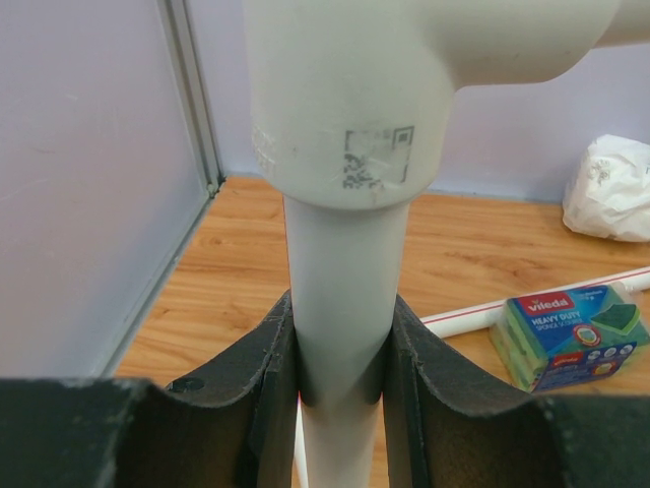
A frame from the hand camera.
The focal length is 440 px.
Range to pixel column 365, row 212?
approx. 7.5 centimetres
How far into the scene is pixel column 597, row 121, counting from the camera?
approx. 57.4 centimetres
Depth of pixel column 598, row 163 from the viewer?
approx. 51.5 centimetres
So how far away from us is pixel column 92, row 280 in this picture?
approx. 47.9 centimetres
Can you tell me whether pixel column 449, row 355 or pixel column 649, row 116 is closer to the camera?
pixel column 449, row 355
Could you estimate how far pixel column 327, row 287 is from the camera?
approx. 9.1 centimetres
